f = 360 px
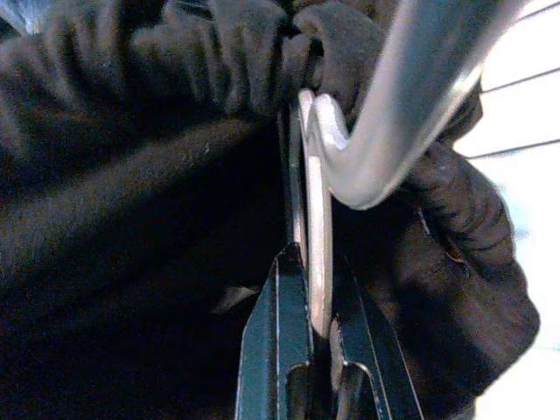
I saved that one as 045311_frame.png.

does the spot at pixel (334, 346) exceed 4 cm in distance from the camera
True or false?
True.
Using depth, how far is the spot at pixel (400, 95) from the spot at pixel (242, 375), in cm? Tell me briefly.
Around 5.8 cm, point to point.
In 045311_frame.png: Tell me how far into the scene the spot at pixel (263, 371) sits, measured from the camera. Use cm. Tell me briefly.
Approximately 6.5 cm.
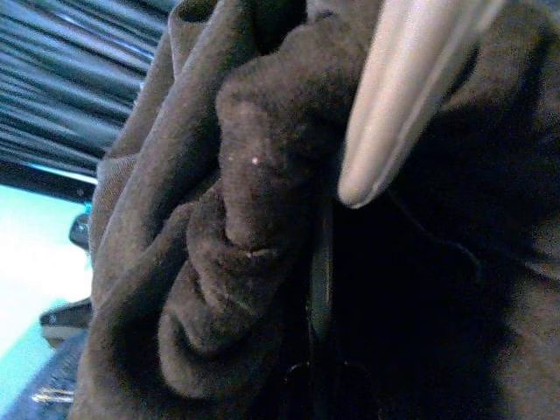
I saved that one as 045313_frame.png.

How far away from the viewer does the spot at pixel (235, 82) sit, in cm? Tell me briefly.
Depth: 5.6 cm.
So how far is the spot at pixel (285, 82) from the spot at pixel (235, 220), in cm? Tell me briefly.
Close to 2.6 cm.
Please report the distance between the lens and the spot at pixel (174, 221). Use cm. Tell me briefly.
7.8 cm from the camera.
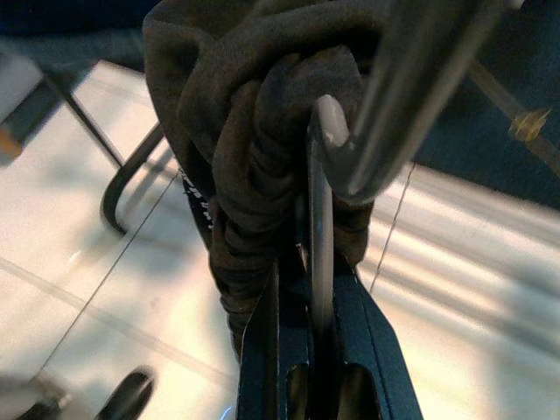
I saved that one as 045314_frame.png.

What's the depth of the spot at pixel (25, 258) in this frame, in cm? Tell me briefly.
80.1 cm, roughly.
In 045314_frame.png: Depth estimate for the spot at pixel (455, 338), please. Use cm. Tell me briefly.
That's 70.6 cm.
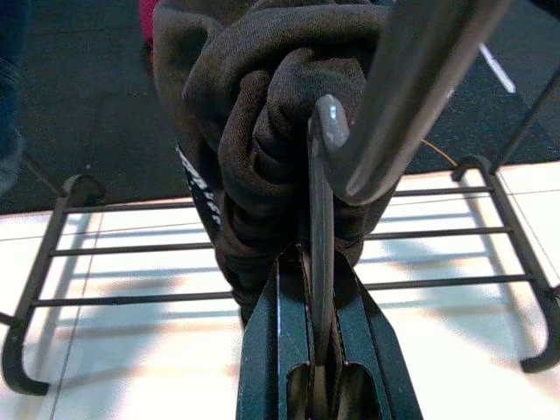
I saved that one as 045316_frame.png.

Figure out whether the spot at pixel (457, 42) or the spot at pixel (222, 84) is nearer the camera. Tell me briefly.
I'd say the spot at pixel (457, 42).
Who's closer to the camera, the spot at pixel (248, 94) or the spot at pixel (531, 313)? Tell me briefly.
That would be the spot at pixel (248, 94).
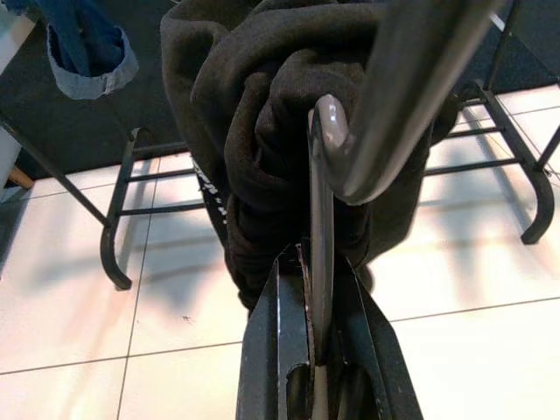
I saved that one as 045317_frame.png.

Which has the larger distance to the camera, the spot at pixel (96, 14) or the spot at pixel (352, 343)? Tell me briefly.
the spot at pixel (96, 14)
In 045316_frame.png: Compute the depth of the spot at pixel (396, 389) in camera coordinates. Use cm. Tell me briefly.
I'd say 6.3 cm.
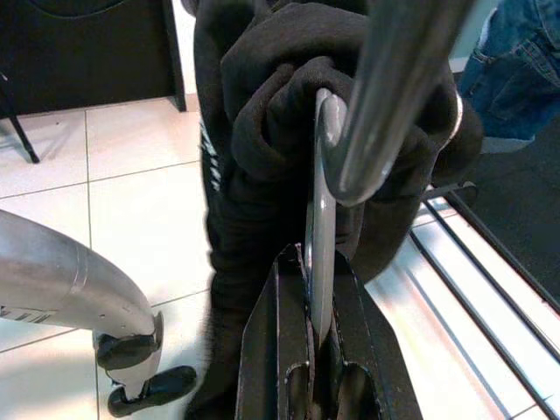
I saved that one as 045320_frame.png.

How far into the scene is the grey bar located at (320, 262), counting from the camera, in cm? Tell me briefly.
It's 7.1 cm away.
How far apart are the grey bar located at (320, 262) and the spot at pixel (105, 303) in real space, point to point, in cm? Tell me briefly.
Roughly 42.2 cm in a straight line.
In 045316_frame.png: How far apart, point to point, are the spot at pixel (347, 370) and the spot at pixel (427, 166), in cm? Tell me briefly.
~96.0 cm
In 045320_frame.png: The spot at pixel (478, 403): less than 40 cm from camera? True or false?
False.
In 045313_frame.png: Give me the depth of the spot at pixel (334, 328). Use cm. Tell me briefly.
I'd say 7.4 cm.
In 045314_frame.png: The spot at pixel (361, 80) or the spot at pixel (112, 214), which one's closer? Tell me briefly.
It's the spot at pixel (361, 80).
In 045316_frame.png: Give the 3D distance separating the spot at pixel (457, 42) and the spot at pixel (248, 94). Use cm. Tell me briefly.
5.2 cm
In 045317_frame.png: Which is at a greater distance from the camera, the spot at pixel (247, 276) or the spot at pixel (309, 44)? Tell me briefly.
The farther one is the spot at pixel (247, 276).
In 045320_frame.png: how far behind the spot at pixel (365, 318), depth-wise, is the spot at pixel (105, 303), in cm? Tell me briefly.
34.8 cm behind.
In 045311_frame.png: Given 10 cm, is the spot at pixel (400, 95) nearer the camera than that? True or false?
True.
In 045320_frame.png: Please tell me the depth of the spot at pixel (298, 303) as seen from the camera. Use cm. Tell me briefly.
Its depth is about 7.2 cm.
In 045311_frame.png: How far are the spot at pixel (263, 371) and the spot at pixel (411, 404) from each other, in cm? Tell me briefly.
Roughly 2.6 cm.
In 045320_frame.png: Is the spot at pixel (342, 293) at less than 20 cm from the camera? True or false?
True.
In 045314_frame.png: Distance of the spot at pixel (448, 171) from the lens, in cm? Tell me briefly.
Depth: 89.8 cm.
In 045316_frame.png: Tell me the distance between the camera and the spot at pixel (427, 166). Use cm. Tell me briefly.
It's roughly 93.8 cm from the lens.
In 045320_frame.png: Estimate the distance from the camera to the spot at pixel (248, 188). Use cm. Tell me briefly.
I'd say 11.6 cm.
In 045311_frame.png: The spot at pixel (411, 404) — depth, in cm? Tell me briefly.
Roughly 6.1 cm from the viewpoint.
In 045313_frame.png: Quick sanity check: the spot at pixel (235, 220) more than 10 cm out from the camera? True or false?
False.
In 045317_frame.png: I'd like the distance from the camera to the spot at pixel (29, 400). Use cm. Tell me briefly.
76.0 cm from the camera.
